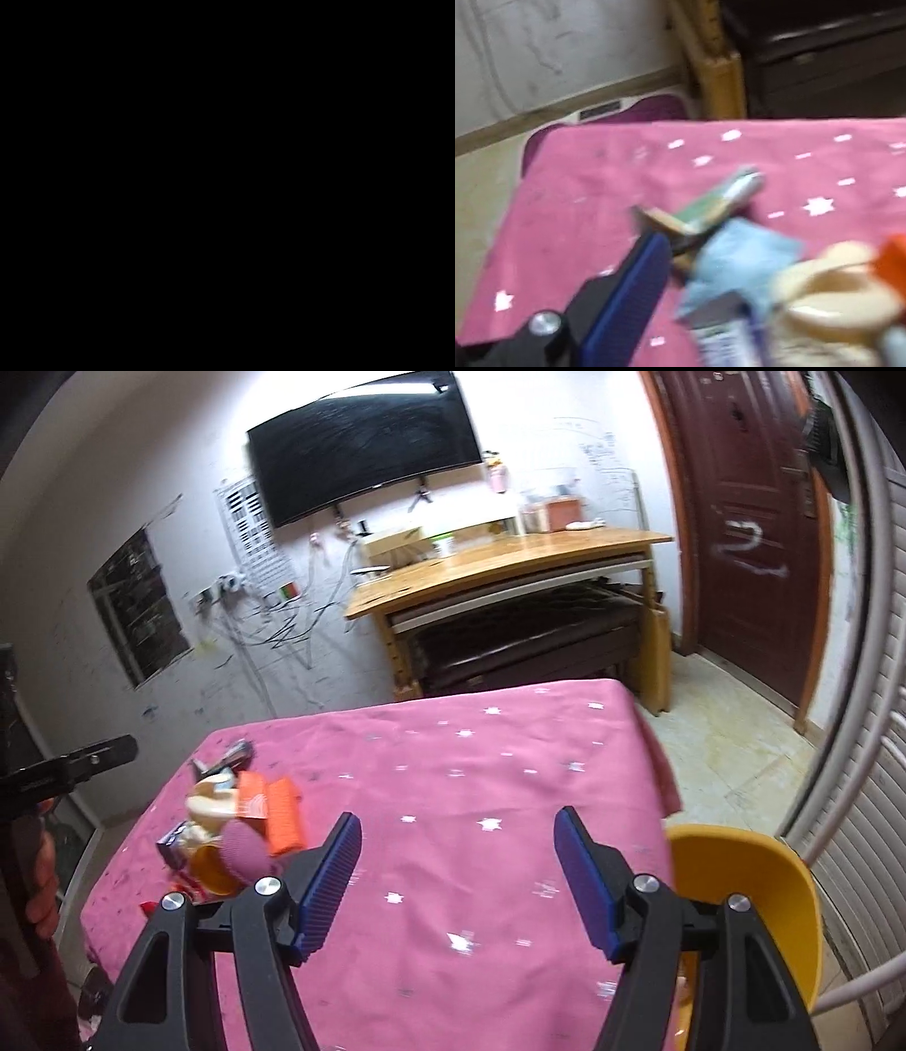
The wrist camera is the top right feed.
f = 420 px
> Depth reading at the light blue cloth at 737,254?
Around 0.25 meters.
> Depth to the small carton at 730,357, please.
Around 0.20 meters.
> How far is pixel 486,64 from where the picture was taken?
Around 1.51 meters.
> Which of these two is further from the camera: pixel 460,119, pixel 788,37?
Pixel 460,119.
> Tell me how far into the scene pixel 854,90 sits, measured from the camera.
Around 1.48 meters.
